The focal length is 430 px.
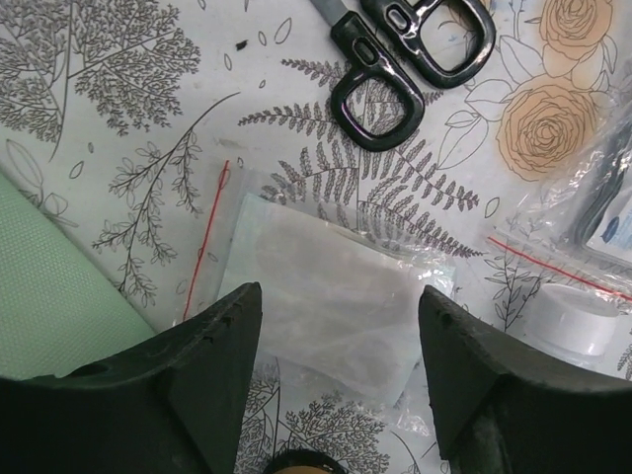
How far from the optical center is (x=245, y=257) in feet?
0.595

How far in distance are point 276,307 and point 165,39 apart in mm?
114

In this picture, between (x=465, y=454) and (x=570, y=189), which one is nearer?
(x=465, y=454)

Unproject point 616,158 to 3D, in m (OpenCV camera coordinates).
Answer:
(0.119, -0.031, 0.160)

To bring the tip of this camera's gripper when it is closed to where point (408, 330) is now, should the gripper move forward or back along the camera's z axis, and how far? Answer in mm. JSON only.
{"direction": "forward", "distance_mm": 31}

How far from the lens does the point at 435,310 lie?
0.119 metres

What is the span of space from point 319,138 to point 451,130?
0.052m

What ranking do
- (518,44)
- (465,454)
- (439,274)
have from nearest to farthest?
(465,454) → (518,44) → (439,274)

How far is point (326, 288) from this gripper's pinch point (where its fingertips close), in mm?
34

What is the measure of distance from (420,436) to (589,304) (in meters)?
0.101

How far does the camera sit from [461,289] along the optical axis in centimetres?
18.0

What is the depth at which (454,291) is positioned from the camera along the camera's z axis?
7.09 inches

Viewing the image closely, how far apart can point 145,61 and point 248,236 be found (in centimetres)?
7.6

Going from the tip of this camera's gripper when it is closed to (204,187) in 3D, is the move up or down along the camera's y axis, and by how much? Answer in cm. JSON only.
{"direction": "up", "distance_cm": 4.0}

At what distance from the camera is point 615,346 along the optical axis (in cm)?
18.3

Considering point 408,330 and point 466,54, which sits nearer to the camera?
point 466,54

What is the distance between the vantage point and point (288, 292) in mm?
184

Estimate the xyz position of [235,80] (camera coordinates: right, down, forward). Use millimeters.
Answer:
(-30, -59, 163)

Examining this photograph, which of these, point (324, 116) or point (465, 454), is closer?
point (465, 454)

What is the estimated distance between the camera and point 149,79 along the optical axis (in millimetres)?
165

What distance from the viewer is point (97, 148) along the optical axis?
0.569 feet

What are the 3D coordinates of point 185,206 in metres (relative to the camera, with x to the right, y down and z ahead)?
(-0.053, -0.012, 0.178)

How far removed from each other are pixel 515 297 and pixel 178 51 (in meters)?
0.169

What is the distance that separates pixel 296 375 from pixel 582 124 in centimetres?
16.0

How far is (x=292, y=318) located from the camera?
0.614 ft

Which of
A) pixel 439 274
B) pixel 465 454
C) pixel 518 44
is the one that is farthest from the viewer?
pixel 439 274

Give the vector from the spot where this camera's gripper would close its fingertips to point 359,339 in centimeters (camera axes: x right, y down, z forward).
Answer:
(1.2, 2.5, 3.7)
